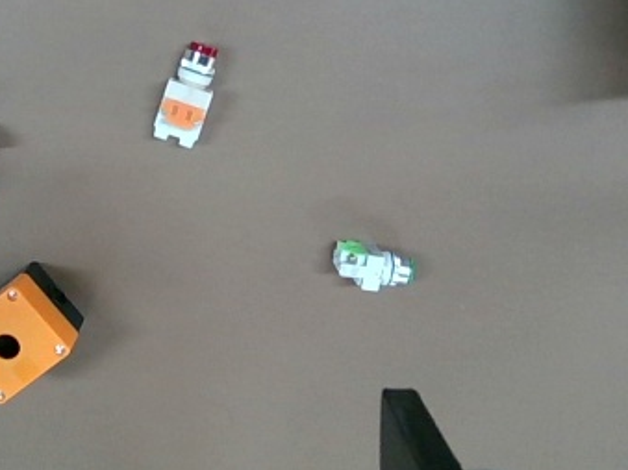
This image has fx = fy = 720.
### What's the lateral misalignment of the orange box seen at (21,332) relative to the jaws in millimeters? Roughly is fine. Positive means left.
146

